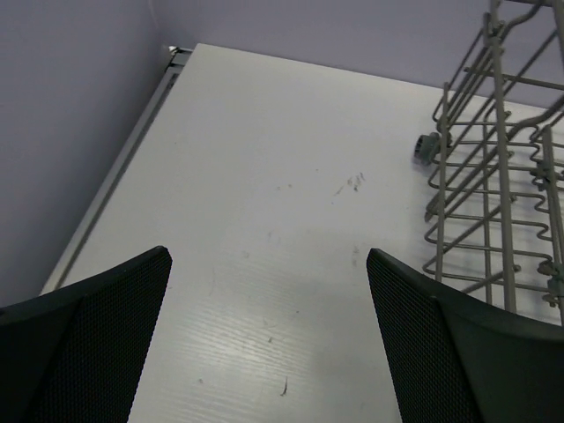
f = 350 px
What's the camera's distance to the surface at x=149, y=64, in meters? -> 0.462
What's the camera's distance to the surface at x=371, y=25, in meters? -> 0.400
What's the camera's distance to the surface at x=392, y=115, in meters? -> 0.422
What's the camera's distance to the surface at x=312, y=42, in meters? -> 0.438
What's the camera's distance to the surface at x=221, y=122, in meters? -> 0.414
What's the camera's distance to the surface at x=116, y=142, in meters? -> 0.421
